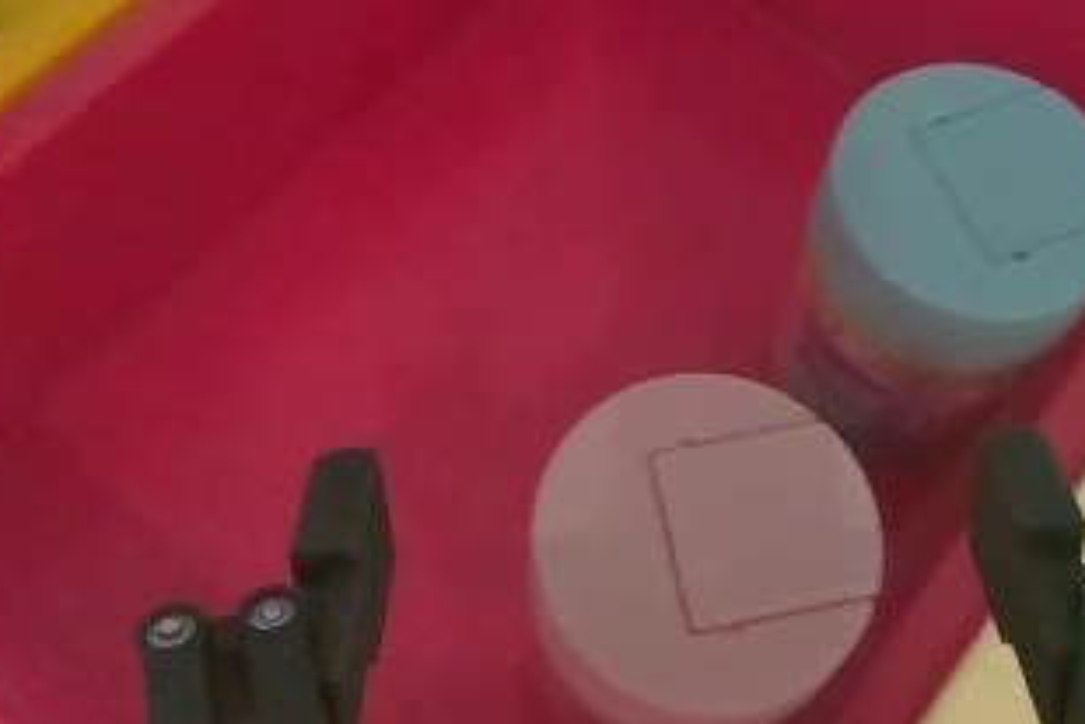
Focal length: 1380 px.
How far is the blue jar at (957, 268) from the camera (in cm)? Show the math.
Physical span ~ 4.6 cm
Opposite edges: (830, 162), (1053, 348)
Span in the image = sqrt((1053 - 830)**2 + (348 - 162)**2) = 290 px
Depth = focal length * physical span / span in the image = 1380 * 4.6 / 290 = 21.9 cm
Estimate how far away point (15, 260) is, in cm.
24.6
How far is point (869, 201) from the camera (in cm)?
22.0
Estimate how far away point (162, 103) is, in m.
0.253
